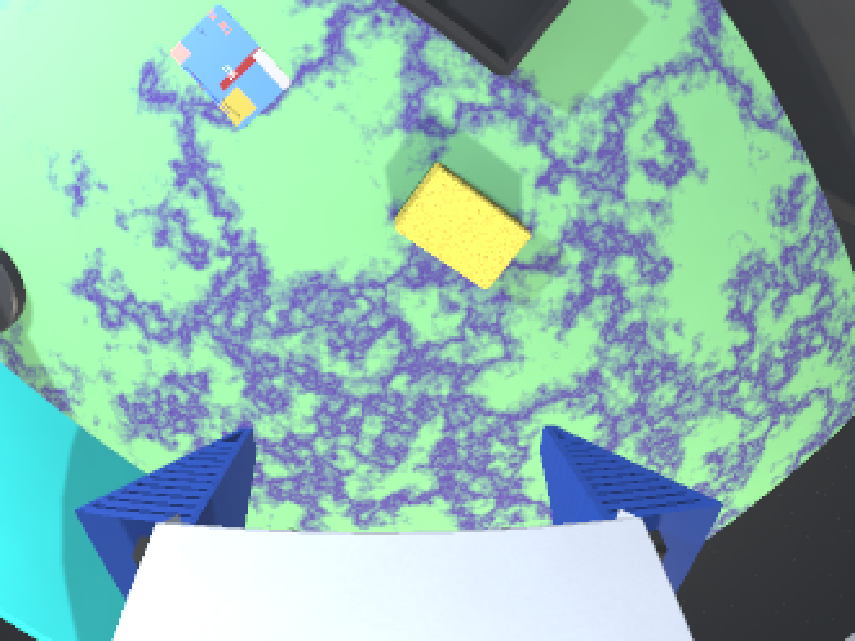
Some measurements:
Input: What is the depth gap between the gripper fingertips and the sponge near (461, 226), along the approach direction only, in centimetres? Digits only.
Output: 27.9
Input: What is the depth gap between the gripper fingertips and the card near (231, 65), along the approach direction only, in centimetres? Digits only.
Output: 30.7
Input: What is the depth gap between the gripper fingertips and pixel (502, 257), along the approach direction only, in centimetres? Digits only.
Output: 28.0
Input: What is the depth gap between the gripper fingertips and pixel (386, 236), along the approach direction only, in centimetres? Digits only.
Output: 30.9
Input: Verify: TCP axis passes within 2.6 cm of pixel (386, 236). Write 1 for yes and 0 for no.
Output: 0
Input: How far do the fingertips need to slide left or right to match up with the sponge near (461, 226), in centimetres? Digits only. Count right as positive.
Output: 4.7
